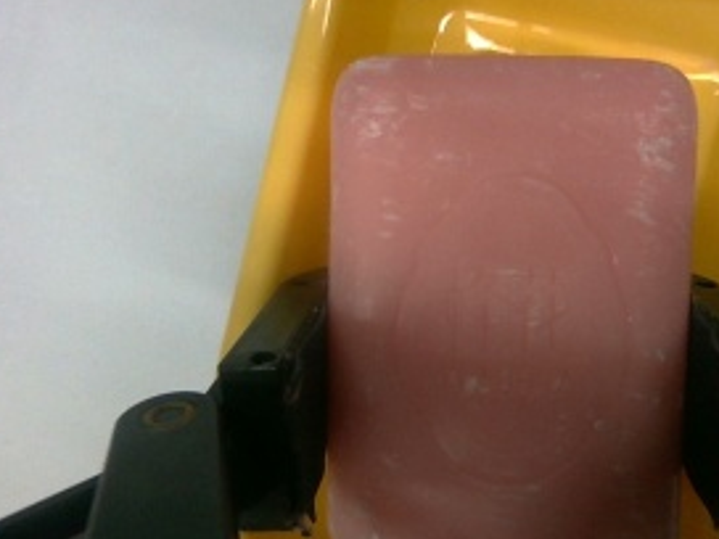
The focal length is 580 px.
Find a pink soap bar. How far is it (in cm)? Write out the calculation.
Location: (514, 170)
Opposite edges: (331, 315), (685, 323)
Apparent size = √((685 - 331)² + (323 - 315)²) = 354 px
Actual size ≈ 4.4 cm
Depth = focal length × actual size / apparent size = 580 × 4.4 / 354 = 7.2 cm
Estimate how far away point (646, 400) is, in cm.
7.0
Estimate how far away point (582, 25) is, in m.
0.112
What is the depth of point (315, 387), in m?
0.073
